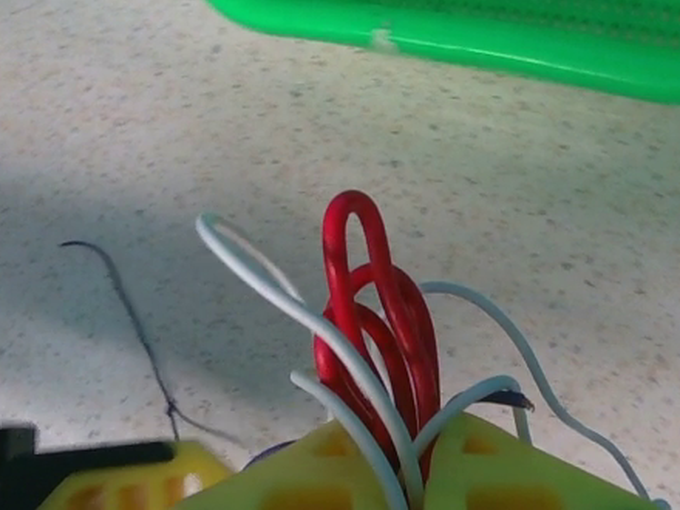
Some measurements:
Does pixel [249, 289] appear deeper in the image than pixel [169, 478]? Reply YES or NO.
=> YES
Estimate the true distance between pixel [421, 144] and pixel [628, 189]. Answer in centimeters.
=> Around 10 centimetres, point to point.
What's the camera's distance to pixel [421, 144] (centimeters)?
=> That's 29 centimetres.
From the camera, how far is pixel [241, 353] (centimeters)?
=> About 32 centimetres from the camera.
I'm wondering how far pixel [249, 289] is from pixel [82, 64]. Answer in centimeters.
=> My estimate is 20 centimetres.
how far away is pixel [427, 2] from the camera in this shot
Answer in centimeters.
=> Depth: 30 centimetres.
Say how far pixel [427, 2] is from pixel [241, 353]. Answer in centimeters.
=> Looks like 20 centimetres.
